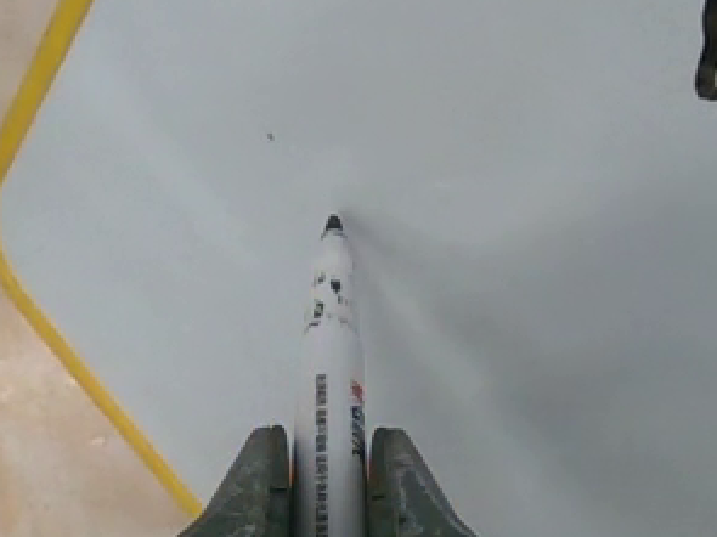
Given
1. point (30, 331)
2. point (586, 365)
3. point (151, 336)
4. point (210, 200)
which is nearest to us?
point (586, 365)

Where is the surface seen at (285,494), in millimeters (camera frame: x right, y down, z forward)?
(-8, 24, 111)

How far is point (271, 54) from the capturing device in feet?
0.603

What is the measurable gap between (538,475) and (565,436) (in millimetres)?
13

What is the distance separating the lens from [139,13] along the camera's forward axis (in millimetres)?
198

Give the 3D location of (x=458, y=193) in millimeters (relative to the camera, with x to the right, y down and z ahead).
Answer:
(17, -12, 177)

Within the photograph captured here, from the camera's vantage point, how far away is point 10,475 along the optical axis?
287 mm

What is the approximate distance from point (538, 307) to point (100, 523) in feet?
0.526

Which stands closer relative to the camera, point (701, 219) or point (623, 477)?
point (701, 219)

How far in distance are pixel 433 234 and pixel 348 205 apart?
1.7 cm

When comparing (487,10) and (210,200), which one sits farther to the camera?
(210,200)

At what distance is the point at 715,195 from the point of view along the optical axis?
15.3cm

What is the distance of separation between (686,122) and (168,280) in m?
0.120

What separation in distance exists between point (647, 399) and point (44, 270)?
0.148 m

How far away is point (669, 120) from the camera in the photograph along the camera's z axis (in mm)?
152

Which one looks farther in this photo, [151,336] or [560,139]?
[151,336]

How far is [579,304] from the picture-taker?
0.174 metres

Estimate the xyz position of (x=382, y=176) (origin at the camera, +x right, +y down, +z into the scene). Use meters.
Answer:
(0.004, -0.016, 0.184)

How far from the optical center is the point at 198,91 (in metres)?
0.197

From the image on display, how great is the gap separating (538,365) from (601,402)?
1.3cm

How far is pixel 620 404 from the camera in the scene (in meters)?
0.179

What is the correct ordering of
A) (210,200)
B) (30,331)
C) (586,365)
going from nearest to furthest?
(586,365) < (210,200) < (30,331)

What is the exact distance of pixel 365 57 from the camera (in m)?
0.174
